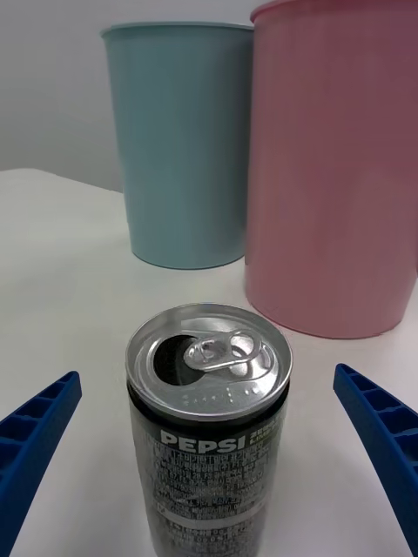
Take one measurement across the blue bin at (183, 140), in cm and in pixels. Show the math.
Physical size ≈ 21.9 cm
Edge pixels: (177, 23), (177, 269)
Apparent size = 269 - 23 = 246 px
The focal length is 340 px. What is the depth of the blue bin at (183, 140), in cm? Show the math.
Distance = focal length · physical size / apparent size = 340 · 21.9 / 246 = 30.3 cm
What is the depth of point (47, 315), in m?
0.300
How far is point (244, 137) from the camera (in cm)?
32.2
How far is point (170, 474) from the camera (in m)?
0.103
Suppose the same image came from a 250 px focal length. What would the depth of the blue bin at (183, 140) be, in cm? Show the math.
Distance = focal length · physical size / apparent size = 250 · 21.9 / 246 = 22.3 cm
